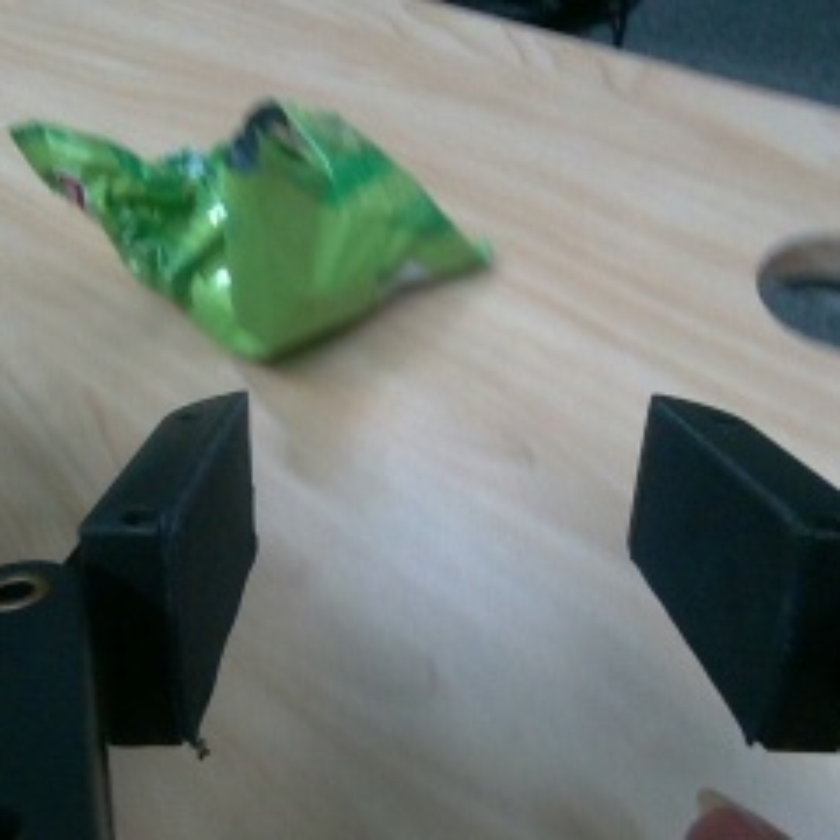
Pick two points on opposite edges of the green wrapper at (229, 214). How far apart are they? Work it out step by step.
True span ≈ 7.4 cm
Endpoints: (159, 289), (328, 112)
Span in pixels = sqrt((328 - 159)^2 + (289 - 112)^2) = 245 px
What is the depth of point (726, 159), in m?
0.27
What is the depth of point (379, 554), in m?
0.19
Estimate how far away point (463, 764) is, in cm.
16.0
